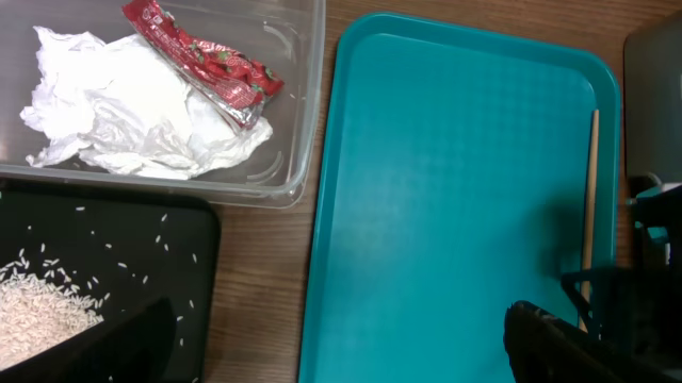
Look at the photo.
How much higher or lower than the tool line is the red wrapper near (x=238, y=83), as seen by the wrist camera?
up: 2.8 cm
How far left or right of the fingertips is the teal tray near (x=449, y=239)?
right: 10.5 cm
Give the two-axis move, ignoring depth, that centers the gripper on the white tissue near (x=119, y=113).
left: 17.9 cm, up: 0.8 cm
Which way should I jog the tool to line it up with the red wrapper near (x=238, y=83), left or right?
left
Would a 50 cm advance of the TCP along its approach vector fall short of the white tissue near (x=119, y=113)? Reply YES or NO.
NO
